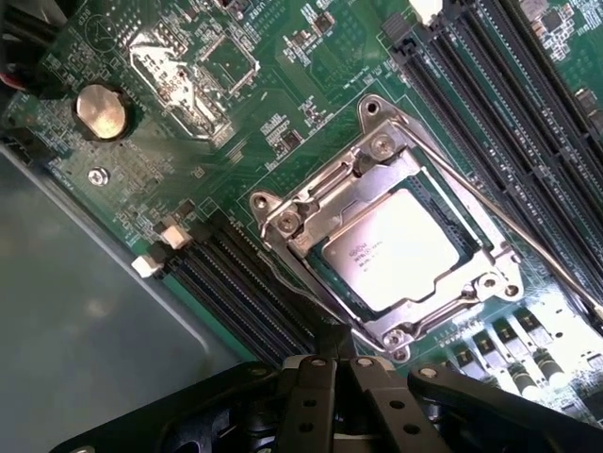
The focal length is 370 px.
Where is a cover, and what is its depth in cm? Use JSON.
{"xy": [325, 203], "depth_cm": 14.2}
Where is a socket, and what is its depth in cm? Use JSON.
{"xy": [444, 203], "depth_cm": 13.8}
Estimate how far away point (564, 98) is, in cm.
12.3
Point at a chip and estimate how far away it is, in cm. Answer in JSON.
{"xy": [394, 250], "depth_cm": 14.4}
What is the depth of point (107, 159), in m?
0.15
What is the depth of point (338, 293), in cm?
16.0
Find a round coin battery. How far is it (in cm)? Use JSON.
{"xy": [99, 111], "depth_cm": 14.0}
